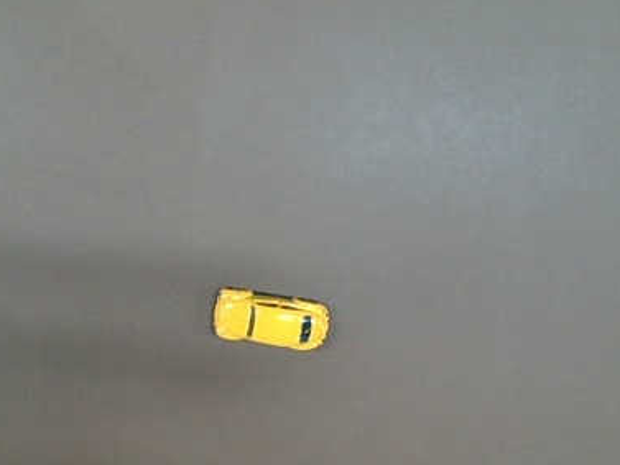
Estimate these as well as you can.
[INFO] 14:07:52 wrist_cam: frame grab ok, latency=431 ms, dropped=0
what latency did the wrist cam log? 431 ms
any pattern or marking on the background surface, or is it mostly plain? It's mostly plain grey, with a soft lighter glare patch toward the upper right.
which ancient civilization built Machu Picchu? Machu Picchu was built by the Inca in the 15th century.
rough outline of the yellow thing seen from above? elongated, with rounded ends
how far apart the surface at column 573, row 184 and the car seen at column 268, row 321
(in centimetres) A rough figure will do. 30
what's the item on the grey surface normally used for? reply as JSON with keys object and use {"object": "toy car", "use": "play or display as a collectible"}
